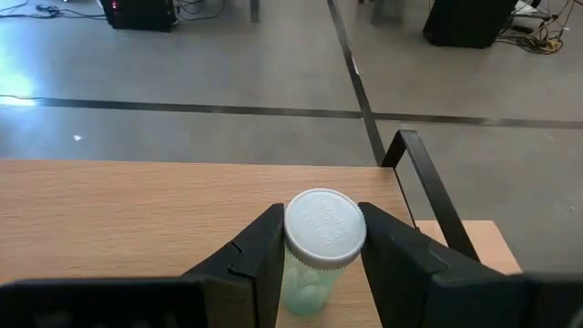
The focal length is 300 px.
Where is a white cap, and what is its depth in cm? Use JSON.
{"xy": [324, 226], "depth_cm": 9.3}
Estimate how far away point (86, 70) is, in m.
1.888
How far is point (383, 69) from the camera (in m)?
2.276
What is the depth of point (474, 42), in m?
2.551
